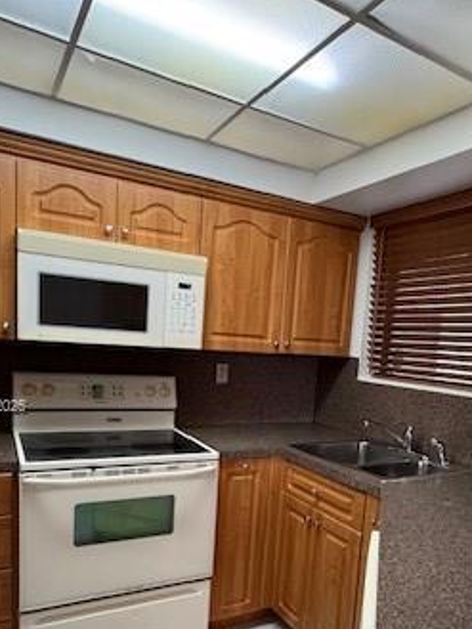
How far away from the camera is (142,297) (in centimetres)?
221

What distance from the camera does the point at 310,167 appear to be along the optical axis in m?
2.69

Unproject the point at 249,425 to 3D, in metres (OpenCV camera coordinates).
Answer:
(0.09, 0.68, 2.83)

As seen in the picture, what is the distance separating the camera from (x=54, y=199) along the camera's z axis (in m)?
2.19

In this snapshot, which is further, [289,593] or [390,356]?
[390,356]

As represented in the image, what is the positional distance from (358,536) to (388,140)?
1703 millimetres

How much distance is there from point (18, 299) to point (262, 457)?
49.4 inches

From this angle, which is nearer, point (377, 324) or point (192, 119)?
point (192, 119)

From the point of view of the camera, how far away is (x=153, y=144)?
95.8 inches

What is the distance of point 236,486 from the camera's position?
2.20 meters

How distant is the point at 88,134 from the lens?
2.32m

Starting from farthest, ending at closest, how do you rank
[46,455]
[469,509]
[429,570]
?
[46,455] → [469,509] → [429,570]

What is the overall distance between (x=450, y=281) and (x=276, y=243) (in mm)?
889

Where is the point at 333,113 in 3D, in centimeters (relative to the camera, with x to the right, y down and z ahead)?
(40, -77, 211)

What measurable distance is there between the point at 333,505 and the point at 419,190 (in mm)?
1522

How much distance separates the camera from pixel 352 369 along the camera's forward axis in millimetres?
2829

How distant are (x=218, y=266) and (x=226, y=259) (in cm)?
6

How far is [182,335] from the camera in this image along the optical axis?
7.49ft

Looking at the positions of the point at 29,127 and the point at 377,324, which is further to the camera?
the point at 377,324

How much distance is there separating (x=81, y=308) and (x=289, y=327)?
108 centimetres

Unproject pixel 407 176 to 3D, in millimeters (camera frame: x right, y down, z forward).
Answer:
(761, -571, 2236)

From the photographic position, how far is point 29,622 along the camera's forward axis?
173 cm

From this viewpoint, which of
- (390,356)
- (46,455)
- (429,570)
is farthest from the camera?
(390,356)
